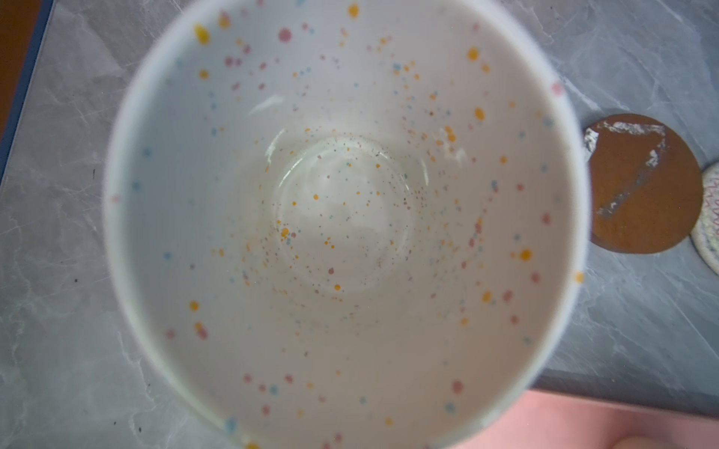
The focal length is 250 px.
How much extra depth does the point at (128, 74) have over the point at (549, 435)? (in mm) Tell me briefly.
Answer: by 43 mm
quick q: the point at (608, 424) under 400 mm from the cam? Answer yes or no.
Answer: yes
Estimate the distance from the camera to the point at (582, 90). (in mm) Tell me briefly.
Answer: It's 227 mm away.
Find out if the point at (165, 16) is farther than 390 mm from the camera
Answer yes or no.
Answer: no
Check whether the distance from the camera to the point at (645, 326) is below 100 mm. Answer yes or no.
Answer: no
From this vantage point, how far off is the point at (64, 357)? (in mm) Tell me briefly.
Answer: Maybe 207 mm.
